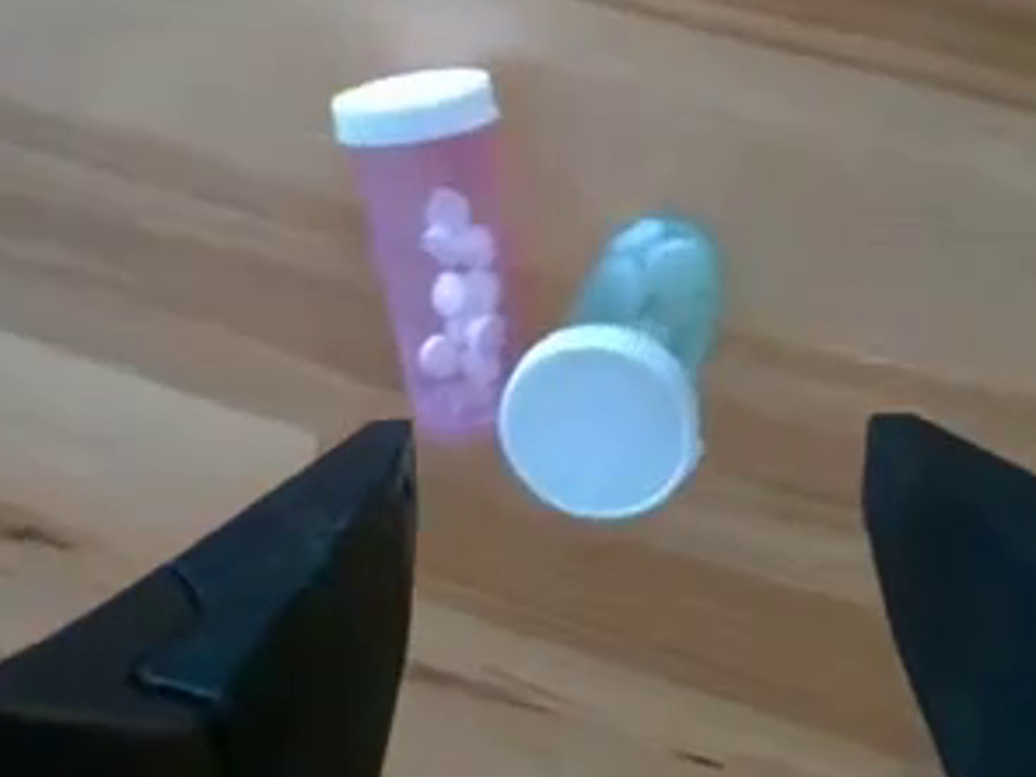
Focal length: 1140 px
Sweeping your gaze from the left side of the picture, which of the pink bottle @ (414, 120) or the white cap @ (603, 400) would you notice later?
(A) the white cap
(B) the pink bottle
(A)
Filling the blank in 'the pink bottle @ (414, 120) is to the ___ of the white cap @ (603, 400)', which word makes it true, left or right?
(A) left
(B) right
(A)
